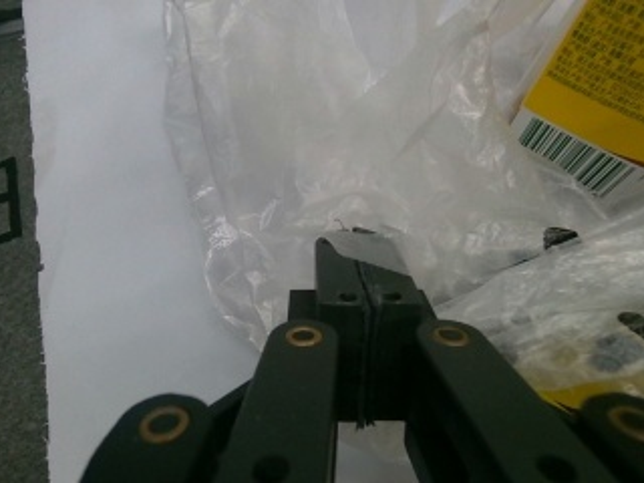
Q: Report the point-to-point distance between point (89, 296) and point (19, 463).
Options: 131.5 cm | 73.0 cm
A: 73.0 cm
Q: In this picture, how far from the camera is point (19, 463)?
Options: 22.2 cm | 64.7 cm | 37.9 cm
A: 64.7 cm
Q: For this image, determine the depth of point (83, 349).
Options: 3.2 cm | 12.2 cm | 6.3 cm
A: 12.2 cm
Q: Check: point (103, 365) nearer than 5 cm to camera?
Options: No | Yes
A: No
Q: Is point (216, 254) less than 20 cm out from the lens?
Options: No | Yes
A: Yes
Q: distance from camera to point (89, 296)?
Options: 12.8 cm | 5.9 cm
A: 12.8 cm
